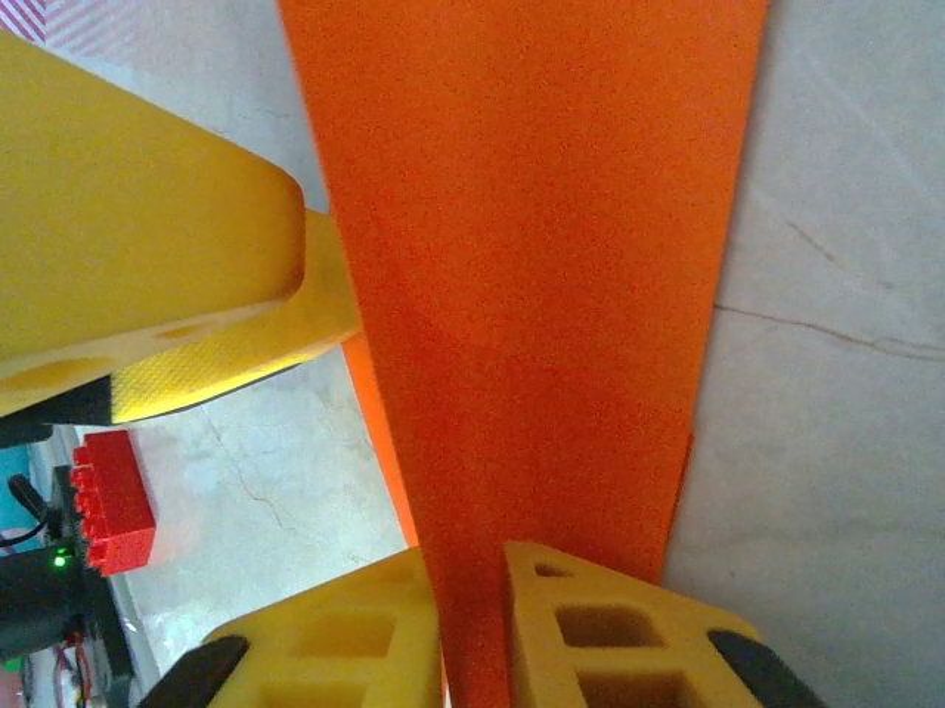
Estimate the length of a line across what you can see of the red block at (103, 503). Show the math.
Physical span ≈ 3.5 cm
Edge pixels: (75, 509), (148, 495)
Span in the image = sqrt((148 - 75)^2 + (509 - 495)^2) = 74 px
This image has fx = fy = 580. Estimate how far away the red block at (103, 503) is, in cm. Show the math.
Depth = focal length * physical span / span in the image = 580 * 3.5 / 74 = 27.4 cm
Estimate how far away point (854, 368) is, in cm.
6.2
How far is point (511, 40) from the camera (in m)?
0.09
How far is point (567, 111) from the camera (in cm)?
8.4
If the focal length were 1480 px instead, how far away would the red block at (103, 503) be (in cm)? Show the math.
Depth = focal length * physical span / span in the image = 1480 * 3.5 / 74 = 70.0 cm
